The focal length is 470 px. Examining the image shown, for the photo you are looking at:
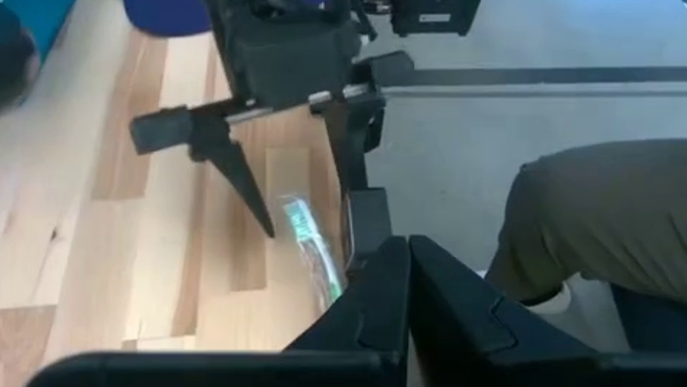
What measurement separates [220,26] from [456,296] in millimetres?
251

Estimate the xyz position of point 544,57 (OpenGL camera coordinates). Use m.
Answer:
(0.738, 0.499, -1.647)

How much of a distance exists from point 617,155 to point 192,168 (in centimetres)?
55.6

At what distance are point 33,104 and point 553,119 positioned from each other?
57.95 inches

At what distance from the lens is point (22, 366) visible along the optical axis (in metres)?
0.290

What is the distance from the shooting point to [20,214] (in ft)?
1.108

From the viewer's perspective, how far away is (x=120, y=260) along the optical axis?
322 mm

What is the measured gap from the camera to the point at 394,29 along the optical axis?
0.685 meters

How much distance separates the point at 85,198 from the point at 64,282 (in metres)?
0.062

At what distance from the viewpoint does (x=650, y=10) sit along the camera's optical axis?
1.806 metres

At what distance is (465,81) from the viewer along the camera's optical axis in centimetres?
157.6

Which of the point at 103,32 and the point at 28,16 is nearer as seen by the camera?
the point at 28,16

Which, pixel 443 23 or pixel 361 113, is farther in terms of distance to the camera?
pixel 443 23

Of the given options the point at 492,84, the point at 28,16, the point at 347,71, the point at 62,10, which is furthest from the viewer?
the point at 492,84

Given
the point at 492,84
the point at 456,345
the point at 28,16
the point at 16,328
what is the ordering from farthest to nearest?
1. the point at 492,84
2. the point at 28,16
3. the point at 16,328
4. the point at 456,345

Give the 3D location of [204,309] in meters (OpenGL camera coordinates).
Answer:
(-0.089, -0.074, -0.308)

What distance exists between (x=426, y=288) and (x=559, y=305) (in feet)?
4.050

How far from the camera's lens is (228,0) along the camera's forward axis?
0.886 ft

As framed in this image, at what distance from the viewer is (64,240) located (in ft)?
1.078

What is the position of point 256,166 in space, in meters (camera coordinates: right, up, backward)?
(-0.066, 0.021, -0.361)

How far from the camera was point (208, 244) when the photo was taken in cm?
32.9

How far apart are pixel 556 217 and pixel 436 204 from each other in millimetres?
695

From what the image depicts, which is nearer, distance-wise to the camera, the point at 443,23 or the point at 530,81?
the point at 443,23
